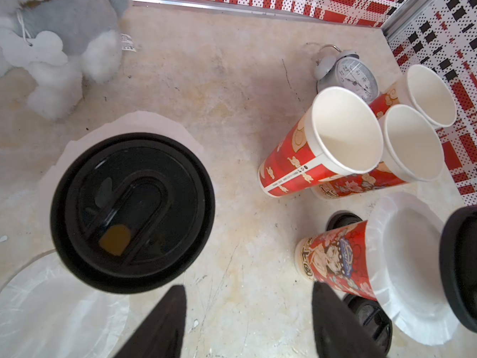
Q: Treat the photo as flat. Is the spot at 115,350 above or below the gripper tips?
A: In the photo, the spot at 115,350 is below the gripper tips.
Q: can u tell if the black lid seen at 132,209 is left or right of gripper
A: Hmm, left.
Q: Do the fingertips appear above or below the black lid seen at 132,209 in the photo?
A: The fingertips appear below the black lid seen at 132,209 in the photo.
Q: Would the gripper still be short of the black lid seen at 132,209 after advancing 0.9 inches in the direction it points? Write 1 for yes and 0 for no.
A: 1
